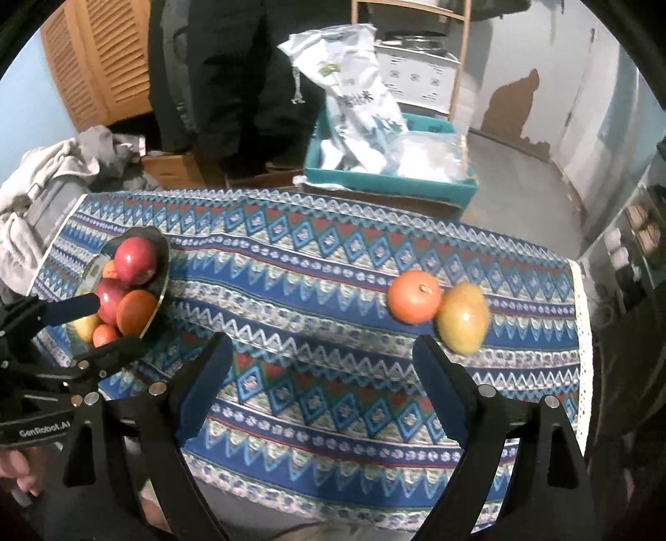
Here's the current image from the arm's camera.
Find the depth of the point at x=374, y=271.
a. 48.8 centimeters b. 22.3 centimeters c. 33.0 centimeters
c
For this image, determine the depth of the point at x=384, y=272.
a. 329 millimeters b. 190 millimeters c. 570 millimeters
a
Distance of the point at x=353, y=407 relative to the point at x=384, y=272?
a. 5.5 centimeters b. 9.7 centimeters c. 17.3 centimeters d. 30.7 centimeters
c
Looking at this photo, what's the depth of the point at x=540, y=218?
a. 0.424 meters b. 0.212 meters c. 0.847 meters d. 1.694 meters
c
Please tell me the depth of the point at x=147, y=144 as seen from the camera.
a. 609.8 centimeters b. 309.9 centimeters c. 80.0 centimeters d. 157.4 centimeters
c
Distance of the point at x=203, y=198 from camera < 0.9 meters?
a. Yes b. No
a
